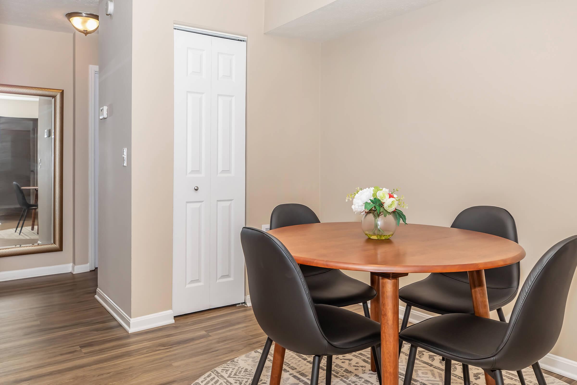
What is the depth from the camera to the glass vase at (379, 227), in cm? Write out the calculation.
Opposite edges: (361, 225), (397, 225)
True size across the line of sight ~ 16.2 cm
Size in pixels = 397 - 361 = 36 px
Focal length ~ 410 px
Depth = focal length * true size / size in pixels = 410 * 16.2 / 36 = 184.5 cm
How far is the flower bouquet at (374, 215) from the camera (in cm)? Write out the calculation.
Opposite edges: (351, 207), (407, 207)
True size across the line of sight ~ 25.4 cm
Size in pixels = 407 - 351 = 56 px
Depth = focal length * true size / size in pixels = 410 * 25.4 / 56 = 186.0 cm
